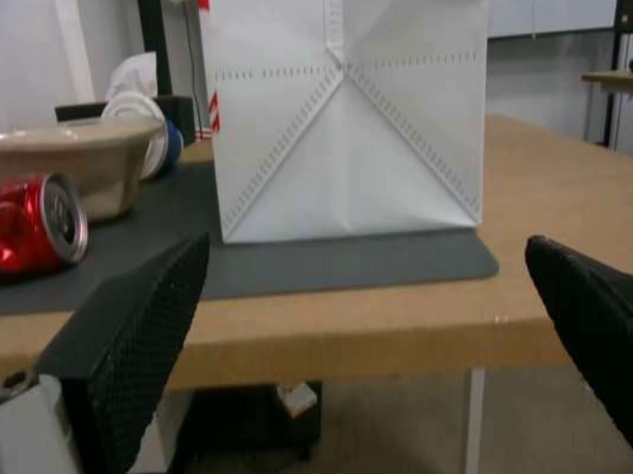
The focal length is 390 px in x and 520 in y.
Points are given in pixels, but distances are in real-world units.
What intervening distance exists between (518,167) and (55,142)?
42.5 centimetres

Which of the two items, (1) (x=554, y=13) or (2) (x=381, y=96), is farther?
(1) (x=554, y=13)

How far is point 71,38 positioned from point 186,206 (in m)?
0.591

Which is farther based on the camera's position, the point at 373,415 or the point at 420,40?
the point at 373,415

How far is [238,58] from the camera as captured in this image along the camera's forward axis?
26.2 cm

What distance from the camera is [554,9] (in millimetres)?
2291

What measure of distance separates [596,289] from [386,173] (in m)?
0.191

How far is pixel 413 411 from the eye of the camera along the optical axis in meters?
1.239

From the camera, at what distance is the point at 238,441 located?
1101mm

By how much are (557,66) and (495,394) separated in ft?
7.483

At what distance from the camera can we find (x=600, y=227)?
0.796ft

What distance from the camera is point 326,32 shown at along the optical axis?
0.257m

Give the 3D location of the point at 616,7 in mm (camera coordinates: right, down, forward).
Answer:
(1853, -1064, 2253)

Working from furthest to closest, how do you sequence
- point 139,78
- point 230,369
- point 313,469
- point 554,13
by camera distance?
point 554,13
point 313,469
point 139,78
point 230,369

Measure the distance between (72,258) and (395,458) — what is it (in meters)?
1.017

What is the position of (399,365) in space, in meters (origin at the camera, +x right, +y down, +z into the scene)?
(0.040, 0.046, 0.181)

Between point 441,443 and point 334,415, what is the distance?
33.5 cm

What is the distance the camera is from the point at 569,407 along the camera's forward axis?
3.832 feet

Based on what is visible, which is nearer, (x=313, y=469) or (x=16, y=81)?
(x=16, y=81)

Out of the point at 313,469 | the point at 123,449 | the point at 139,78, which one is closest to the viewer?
the point at 123,449

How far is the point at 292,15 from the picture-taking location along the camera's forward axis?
25.6 cm

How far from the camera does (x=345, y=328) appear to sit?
184 mm

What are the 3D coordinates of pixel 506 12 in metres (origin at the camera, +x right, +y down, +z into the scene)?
(1.184, -1.047, 2.310)
